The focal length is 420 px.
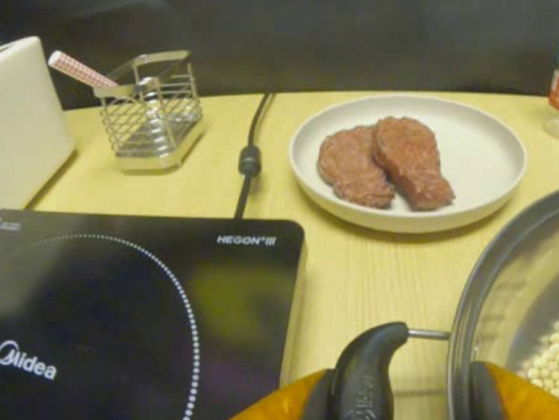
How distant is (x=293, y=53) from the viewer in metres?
0.516

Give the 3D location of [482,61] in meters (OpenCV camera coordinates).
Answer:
(0.260, -0.230, 0.470)

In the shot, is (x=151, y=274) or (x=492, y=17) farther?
(x=492, y=17)

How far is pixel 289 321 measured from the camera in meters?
0.194

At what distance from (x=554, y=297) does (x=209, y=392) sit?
0.185m

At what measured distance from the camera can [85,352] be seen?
0.607 feet

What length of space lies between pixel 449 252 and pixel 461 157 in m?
0.132

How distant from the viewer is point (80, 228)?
26.9 cm

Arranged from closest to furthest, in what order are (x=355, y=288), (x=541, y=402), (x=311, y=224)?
(x=541, y=402)
(x=355, y=288)
(x=311, y=224)

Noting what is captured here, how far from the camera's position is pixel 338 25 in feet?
1.572

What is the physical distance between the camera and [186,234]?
0.250 m

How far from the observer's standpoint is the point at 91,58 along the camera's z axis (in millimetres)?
550

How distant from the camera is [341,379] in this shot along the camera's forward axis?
0.125 meters

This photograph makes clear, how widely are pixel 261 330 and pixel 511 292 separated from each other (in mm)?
122

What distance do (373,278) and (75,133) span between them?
1.675 ft

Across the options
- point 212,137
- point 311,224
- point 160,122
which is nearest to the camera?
point 311,224

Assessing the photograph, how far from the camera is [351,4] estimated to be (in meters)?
0.457

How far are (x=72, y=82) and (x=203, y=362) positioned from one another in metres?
0.622

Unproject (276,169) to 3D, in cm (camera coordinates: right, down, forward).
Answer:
(-0.3, -4.4, 40.2)

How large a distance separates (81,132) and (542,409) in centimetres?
63.4

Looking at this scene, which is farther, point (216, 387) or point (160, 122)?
point (160, 122)

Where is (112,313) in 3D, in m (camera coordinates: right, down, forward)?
(-0.093, 0.061, 0.205)

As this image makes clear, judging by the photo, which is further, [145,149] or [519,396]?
[145,149]
